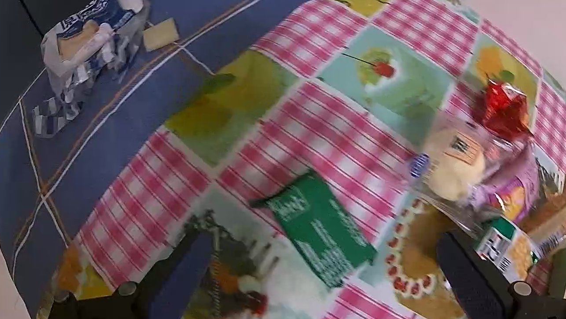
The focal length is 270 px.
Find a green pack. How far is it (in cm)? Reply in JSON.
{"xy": [310, 216], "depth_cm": 17.1}
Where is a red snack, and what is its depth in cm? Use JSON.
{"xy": [502, 113], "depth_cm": 22.5}
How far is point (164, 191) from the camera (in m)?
0.184
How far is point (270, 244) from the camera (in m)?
0.184
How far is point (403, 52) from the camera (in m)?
0.282
